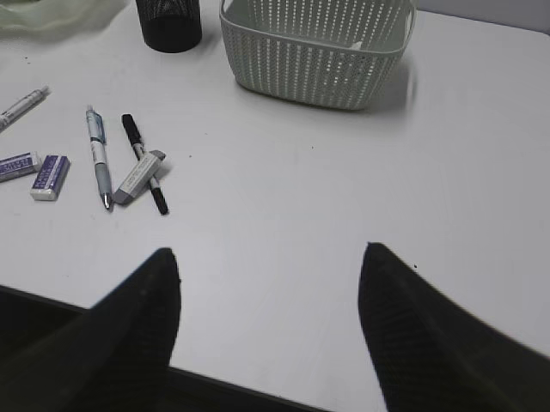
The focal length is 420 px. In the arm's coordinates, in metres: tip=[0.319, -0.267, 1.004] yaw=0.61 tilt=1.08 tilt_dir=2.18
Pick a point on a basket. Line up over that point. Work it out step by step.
Basket: pixel (327, 53)
Going straight down, the gripper lands: below the picture
Error right in the picture ≈ 0.063 m
Error up in the picture ≈ 0.308 m
Picture right, in the arm's axes = (cos(yaw), sin(yaw)) = (cos(0.61), sin(0.61)) = (0.820, 0.573)
Picture up, in the arm's axes = (-sin(yaw), cos(yaw)) = (-0.573, 0.820)
Move = error right × picture right + error up × picture up = 0.063 × (0.820, 0.573) + 0.308 × (-0.573, 0.820) = (-0.125, 0.289) m
Target = tip + move = (0.319, -0.267) + (-0.125, 0.289) = (0.194, 0.022) m
Distance to move = √((-0.125)² + 0.289²) = 0.315 m
Lined up to begin with (within 0.02 m)? 0.315 ≥ 0.02, so no
